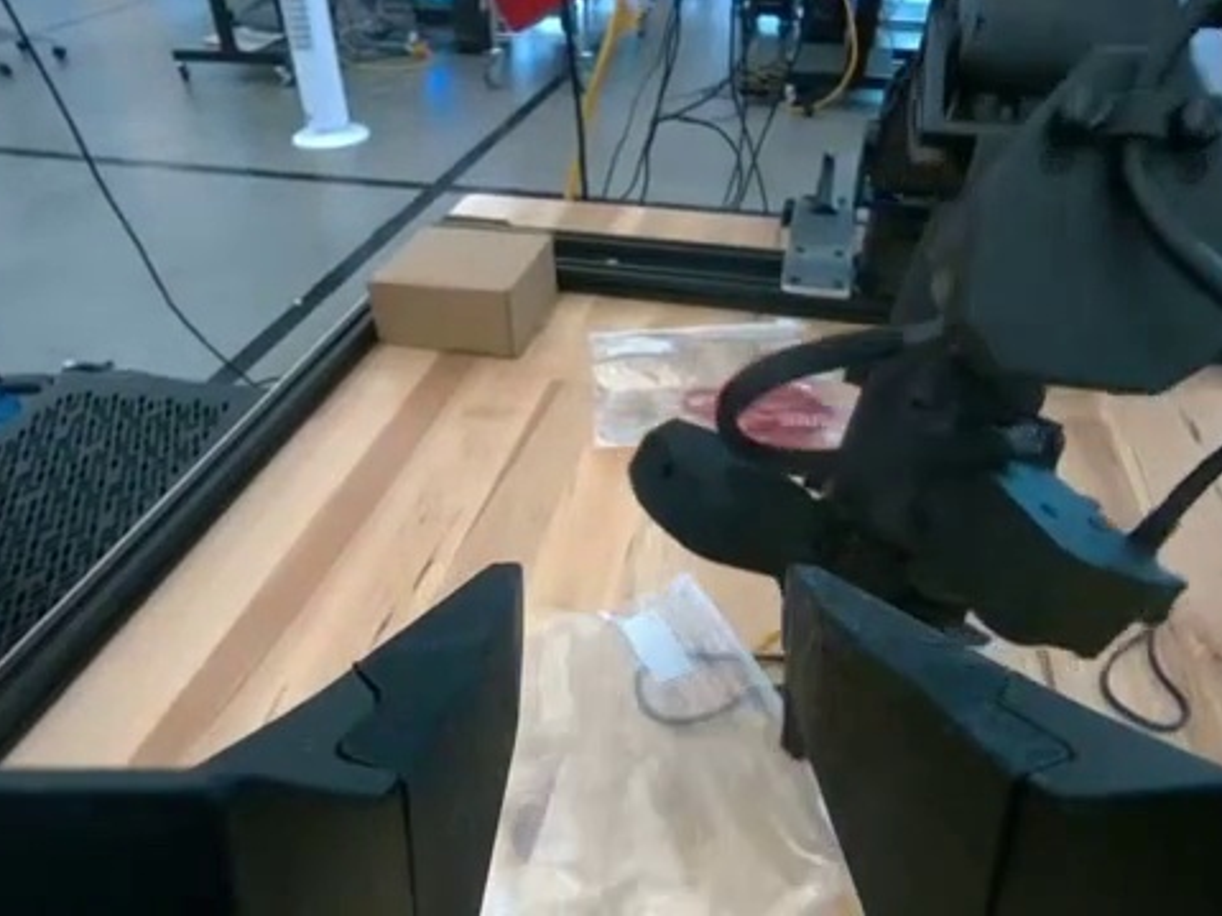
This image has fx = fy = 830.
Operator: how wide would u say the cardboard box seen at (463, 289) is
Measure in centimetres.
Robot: Approx. 13.6 centimetres.
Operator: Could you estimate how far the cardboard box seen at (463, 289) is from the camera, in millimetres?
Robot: Approx. 568 millimetres.
